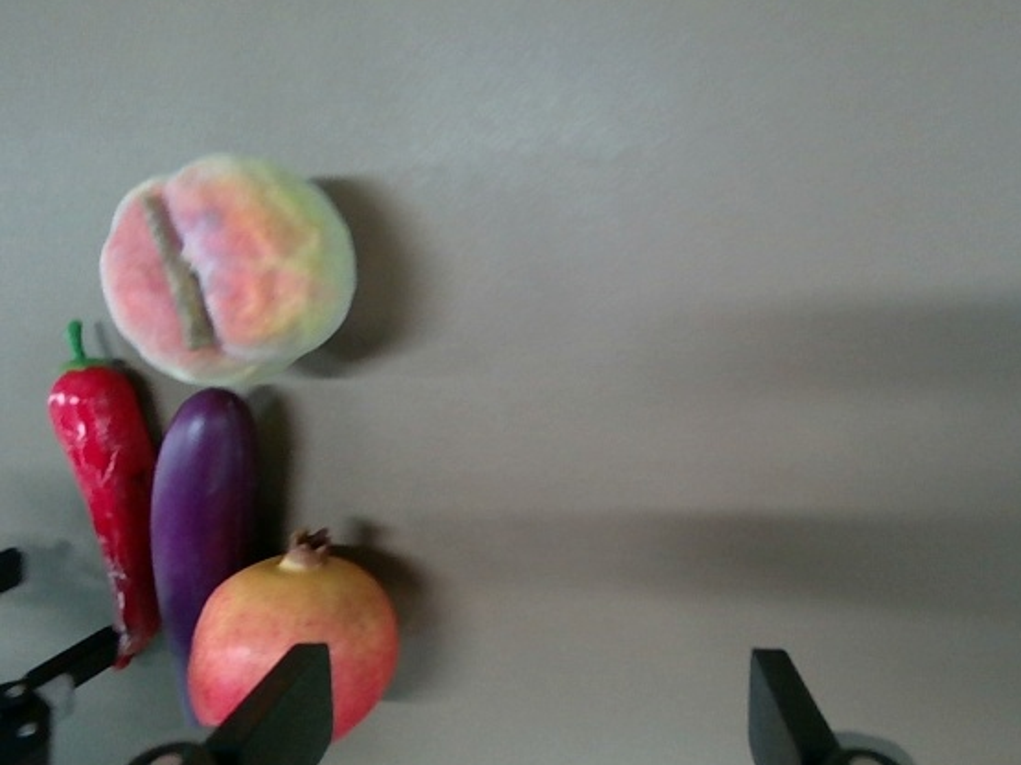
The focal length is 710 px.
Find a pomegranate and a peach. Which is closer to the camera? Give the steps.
Pomegranate: at (308, 594), depth ~ 26.4 cm
Peach: at (227, 265), depth ~ 21.8 cm
Depths: 21.8 < 26.4
Closer to the camera: peach
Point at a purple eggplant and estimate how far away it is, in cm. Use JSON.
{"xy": [206, 468], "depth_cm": 27.4}
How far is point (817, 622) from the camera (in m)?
0.271
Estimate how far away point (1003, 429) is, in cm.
23.9
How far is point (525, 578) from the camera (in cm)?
29.6
